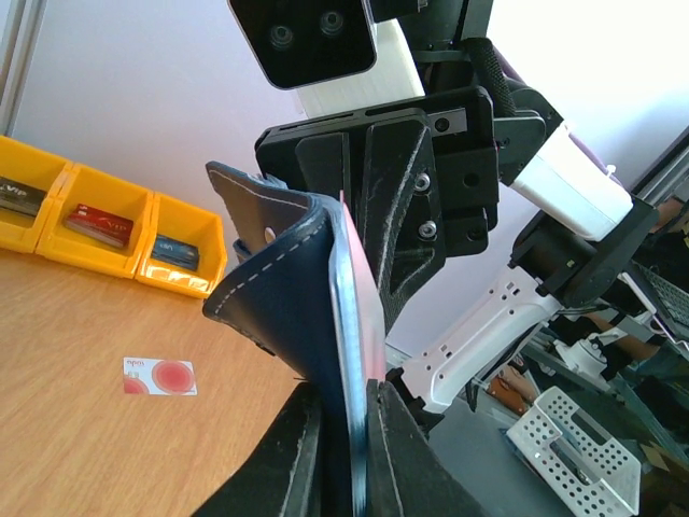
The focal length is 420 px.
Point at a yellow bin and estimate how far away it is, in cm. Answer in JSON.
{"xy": [180, 221], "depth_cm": 74.0}
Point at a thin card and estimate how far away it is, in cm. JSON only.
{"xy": [146, 376], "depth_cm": 50.5}
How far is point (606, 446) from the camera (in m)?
0.884
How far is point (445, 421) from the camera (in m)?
0.757
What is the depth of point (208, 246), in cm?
73.7
